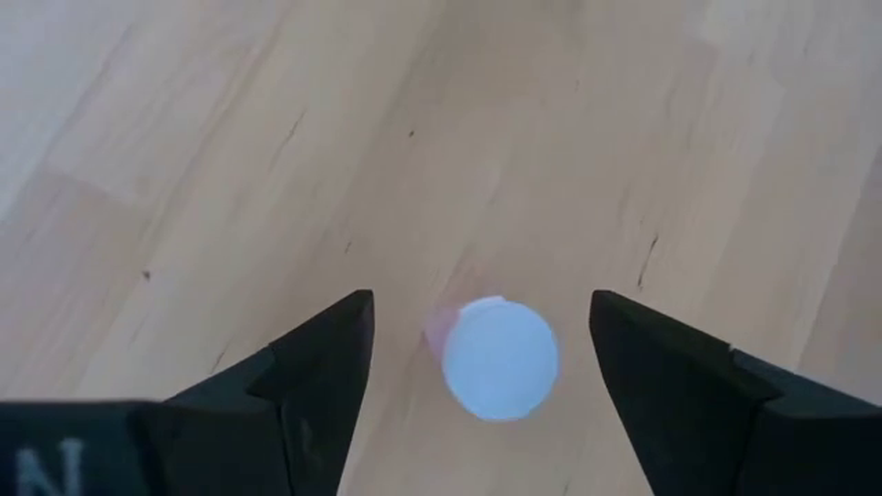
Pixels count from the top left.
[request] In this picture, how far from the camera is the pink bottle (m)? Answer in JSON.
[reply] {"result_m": 0.100}
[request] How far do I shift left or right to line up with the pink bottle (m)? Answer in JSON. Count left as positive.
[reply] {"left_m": -0.002}
